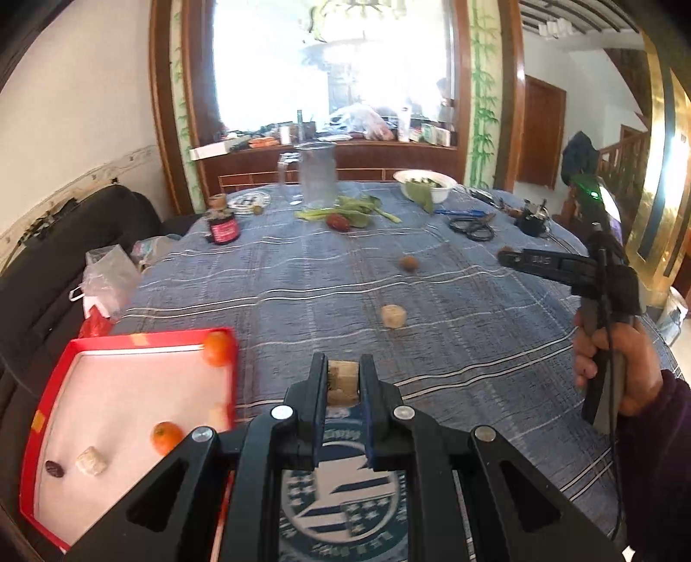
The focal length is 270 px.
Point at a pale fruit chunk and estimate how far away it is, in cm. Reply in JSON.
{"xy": [343, 382], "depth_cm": 10.6}
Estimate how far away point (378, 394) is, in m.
0.09
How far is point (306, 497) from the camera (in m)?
0.15
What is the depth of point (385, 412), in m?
0.08
